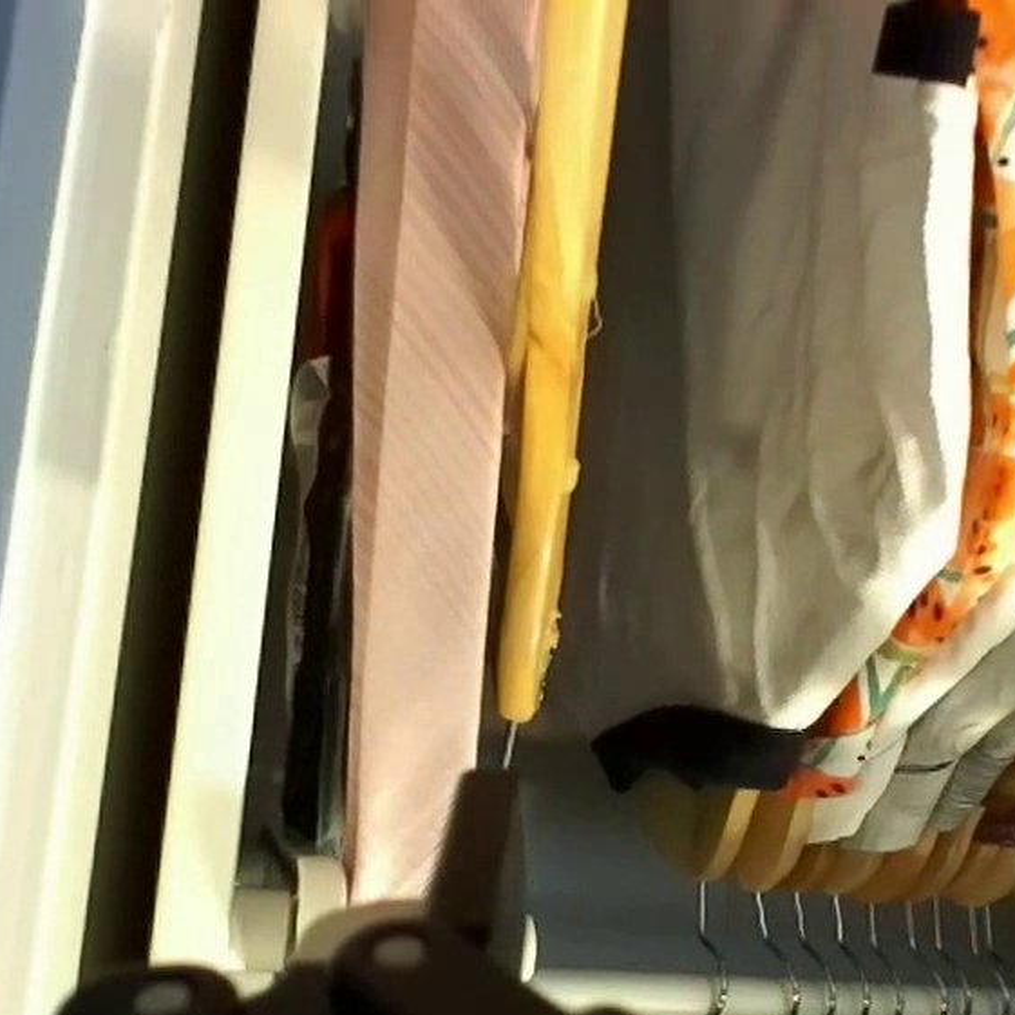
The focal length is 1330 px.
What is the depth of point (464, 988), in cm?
11.1
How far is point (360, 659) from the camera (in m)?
0.358
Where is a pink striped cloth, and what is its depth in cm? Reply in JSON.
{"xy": [480, 105], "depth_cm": 37.0}
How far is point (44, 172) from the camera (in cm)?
23.0
